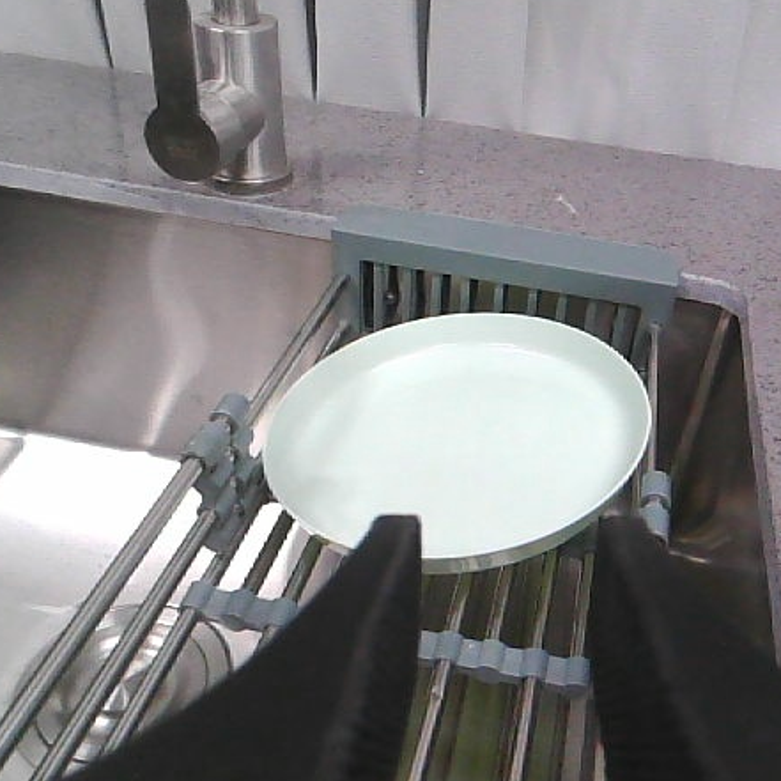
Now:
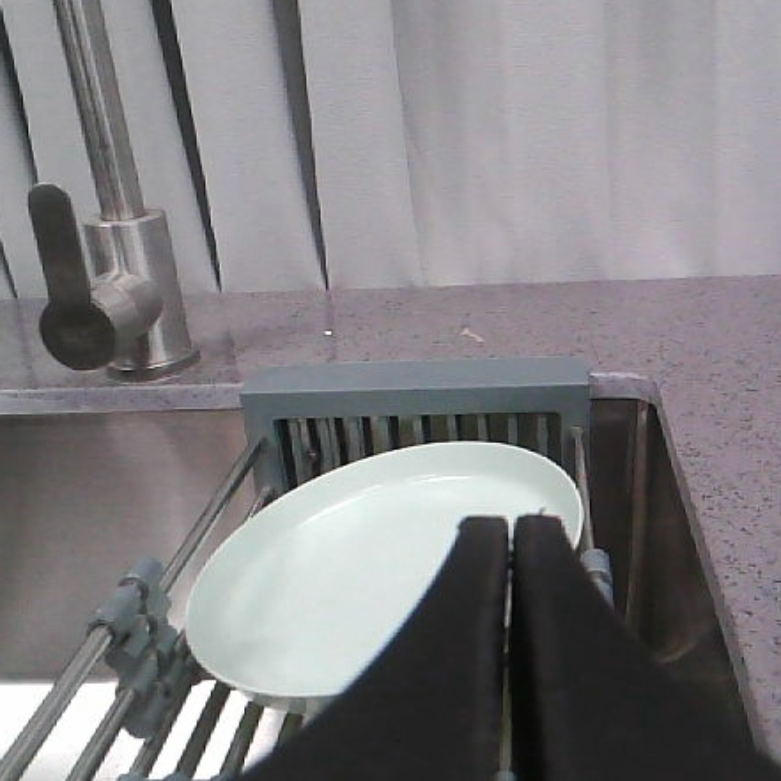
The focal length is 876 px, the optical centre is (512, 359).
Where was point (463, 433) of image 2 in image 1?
[540, 307]
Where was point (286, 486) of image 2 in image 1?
[362, 324]
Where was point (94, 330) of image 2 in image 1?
[198, 143]
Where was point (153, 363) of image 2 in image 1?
[248, 179]
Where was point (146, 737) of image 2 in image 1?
[218, 550]
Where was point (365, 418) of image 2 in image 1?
[446, 276]
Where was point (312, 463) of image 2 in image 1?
[388, 304]
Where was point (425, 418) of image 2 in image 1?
[507, 287]
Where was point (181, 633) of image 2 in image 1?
[259, 462]
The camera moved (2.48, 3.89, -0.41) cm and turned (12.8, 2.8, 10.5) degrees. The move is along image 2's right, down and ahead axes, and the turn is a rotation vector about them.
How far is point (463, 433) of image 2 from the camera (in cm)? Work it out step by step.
In image 1: (540, 307)
Lens distortion: small
With the camera's turn undone = (540, 307) rotated by (-12.8, -2.8, -10.5) degrees = (505, 503)
Parallax in y = 503 - 433 = 70 px
Pixels from centre = 503 - 359 = 144 px
Depth = (focal length * move down - pixels from centre * move ahead) / parallax = (876 * 3.89 - 144 * (-0.41)) / 70 = (3407.64 - (-59.04)) / 70 = 3466.68 / 70 = 49.5 cm
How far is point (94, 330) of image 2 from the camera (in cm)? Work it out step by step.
In image 1: (198, 143)
Lens distortion: small
With the camera's turn undone = (198, 143) rotated by (-12.8, -2.8, -10.5) degrees = (140, 404)
Parallax in y = 404 - 330 = 74 px
Pixels from centre = 404 - 359 = 45 px
Depth = (focal length * move down - pixels from centre * move ahead) / parallax = (876 * 3.89 - 45 * (-0.41)) / 74 = (3407.64 - (-18.45)) / 74 = 3426.09 / 74 = 46.3 cm
